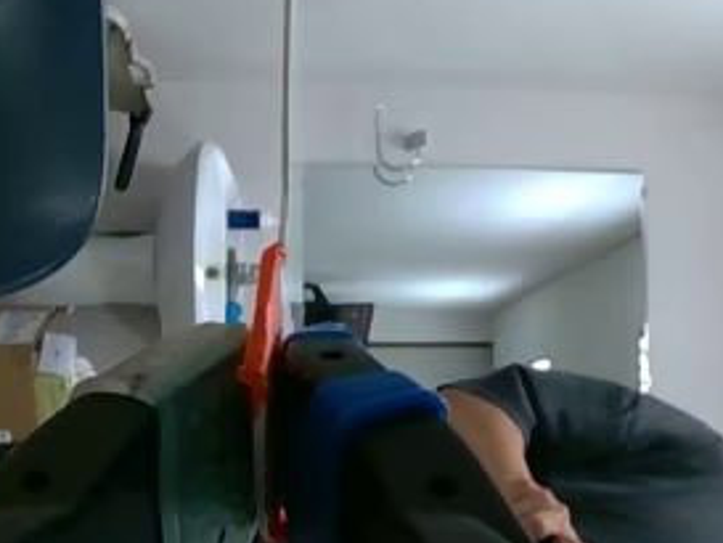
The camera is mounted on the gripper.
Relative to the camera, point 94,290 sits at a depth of 8 feet.
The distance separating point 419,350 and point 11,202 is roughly 8 feet.
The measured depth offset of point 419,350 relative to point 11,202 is 8 feet.
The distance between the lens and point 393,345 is 10 feet.
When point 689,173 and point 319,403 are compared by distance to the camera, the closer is point 319,403.
